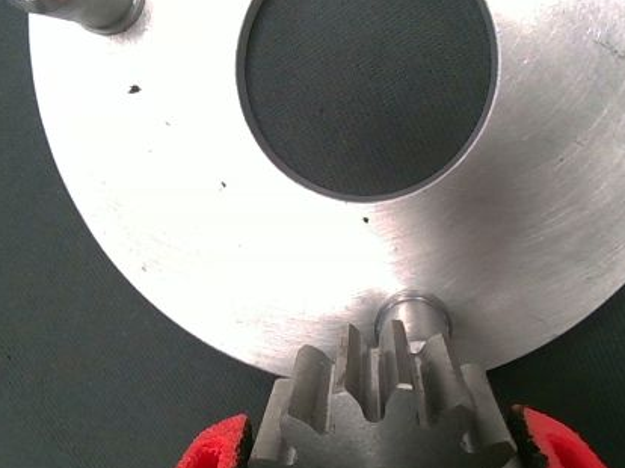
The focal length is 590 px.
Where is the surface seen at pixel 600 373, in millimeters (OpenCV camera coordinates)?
(66, 32, 128)

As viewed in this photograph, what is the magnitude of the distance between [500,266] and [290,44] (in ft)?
0.205

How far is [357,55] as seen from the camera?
0.397 feet

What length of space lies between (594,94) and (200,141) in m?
0.077

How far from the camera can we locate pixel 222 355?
13.8 cm

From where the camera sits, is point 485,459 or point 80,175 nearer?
point 485,459

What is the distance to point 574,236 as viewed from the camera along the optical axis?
0.117 meters

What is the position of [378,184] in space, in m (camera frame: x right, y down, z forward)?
(0.014, -0.010, 0.125)

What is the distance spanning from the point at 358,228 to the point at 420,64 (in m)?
0.035

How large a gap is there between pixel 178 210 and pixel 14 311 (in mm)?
54

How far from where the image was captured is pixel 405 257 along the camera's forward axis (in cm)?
12.2

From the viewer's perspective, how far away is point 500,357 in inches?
4.86

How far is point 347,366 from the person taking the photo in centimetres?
8.6

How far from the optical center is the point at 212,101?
0.120 meters

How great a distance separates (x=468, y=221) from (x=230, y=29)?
60 mm

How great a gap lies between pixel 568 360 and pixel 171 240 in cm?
9.3

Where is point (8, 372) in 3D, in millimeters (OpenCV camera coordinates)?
(-77, 35, 146)

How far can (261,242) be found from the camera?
0.410ft

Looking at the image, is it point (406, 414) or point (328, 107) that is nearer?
point (406, 414)

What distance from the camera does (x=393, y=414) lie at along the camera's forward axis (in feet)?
0.251
